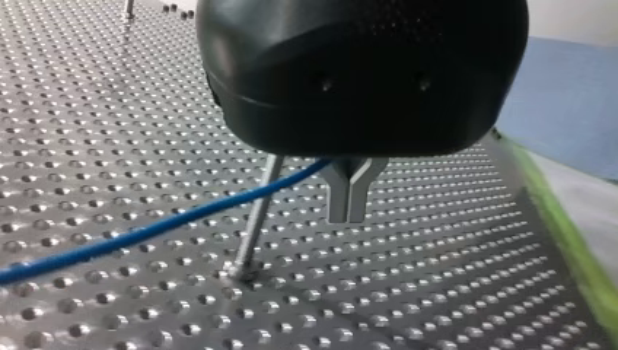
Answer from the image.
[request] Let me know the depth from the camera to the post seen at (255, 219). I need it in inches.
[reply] 8.8 in from the camera.
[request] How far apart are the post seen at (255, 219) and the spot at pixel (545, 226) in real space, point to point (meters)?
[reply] About 0.348 m apart.
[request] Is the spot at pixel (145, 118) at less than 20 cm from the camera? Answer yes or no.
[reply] no
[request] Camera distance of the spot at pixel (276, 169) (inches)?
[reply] The camera is 8.1 in from the spot at pixel (276, 169).
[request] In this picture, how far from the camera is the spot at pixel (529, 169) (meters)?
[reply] Depth: 0.610 m.
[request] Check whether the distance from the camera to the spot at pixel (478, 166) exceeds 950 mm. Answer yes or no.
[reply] no
